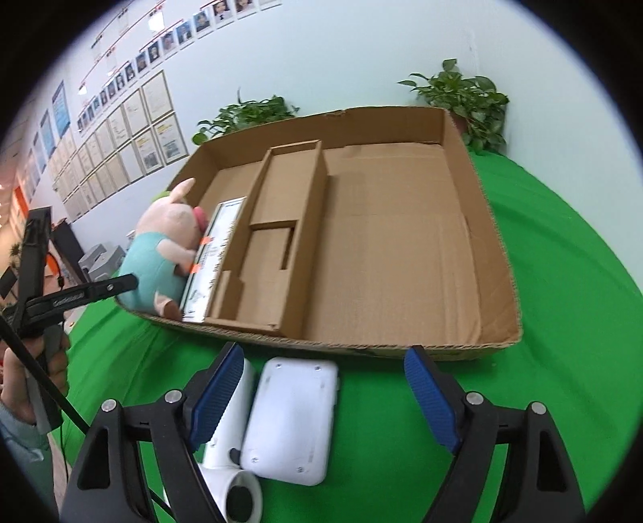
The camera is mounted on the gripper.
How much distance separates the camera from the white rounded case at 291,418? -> About 0.158 m.
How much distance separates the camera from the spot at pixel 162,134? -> About 1.092 m.
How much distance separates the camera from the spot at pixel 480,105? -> About 0.586 m.
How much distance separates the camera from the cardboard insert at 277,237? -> About 0.263 m.
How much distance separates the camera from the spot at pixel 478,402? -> About 0.062 m.
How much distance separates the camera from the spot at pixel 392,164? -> About 0.319 m.
